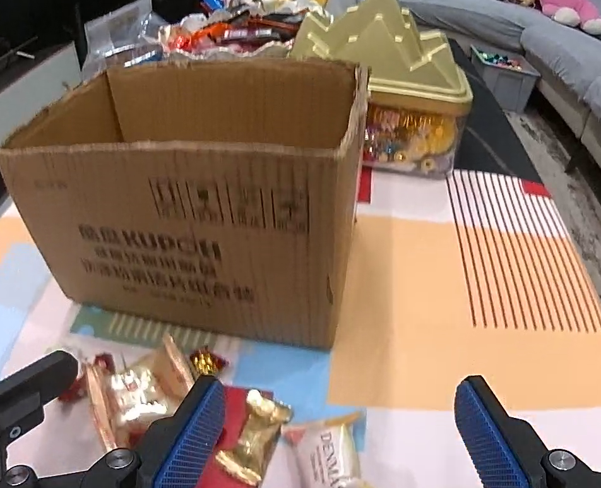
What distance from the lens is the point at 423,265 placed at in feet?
1.04

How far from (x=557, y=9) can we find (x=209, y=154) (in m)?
2.31

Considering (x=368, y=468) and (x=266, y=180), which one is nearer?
(x=266, y=180)

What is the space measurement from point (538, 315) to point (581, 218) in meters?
0.95

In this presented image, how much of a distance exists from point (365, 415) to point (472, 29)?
1.85 meters

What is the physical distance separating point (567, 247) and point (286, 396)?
1.011ft

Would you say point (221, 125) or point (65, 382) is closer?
point (65, 382)

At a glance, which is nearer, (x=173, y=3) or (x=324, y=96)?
(x=324, y=96)

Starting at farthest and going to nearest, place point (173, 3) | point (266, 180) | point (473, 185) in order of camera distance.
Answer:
point (173, 3) > point (473, 185) > point (266, 180)

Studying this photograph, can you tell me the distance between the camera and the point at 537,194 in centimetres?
38.9

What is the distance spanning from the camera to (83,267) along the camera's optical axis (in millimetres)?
251

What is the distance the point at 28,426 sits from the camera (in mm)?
96

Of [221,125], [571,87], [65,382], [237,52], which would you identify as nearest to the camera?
[65,382]

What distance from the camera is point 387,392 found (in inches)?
9.32

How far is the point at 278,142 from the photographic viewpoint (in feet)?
1.03

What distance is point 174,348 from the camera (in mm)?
234

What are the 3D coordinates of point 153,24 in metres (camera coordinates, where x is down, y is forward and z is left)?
(-0.396, 0.587, 0.272)

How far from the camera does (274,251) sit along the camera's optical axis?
197 mm

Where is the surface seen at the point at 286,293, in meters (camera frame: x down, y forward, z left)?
(0.028, 0.219, 0.008)

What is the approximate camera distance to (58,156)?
182mm

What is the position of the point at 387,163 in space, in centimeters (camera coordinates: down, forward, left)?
(-8.8, 40.7, -9.2)

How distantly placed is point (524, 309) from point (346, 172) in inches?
8.37

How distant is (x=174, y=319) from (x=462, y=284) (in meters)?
0.23
